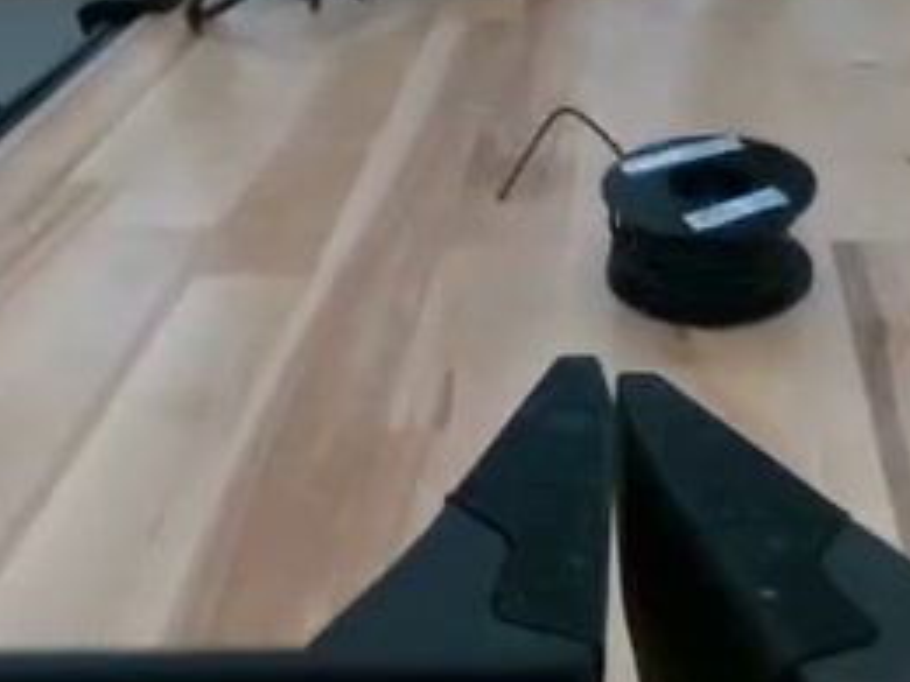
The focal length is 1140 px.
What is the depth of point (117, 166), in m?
0.492
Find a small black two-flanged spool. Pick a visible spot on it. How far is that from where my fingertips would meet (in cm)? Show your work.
Where the fingertips would meet: at (615, 412), depth: about 10.9 cm
Small black two-flanged spool: at (705, 194), depth: about 36.8 cm
Ahead = object depth - fingertip depth = 36.8 - 10.9 = 25.9 cm
Right of the fingertips: about 5.4 cm
Down from the fingertips: about -2.7 cm
Distance = sqrt(ahead^2 + right^2 + down^2) = sqrt(25.9^2 + 5.4^2 + (-2.7)^2) = 26.6 cm
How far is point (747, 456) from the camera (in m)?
0.085
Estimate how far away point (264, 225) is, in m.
0.432
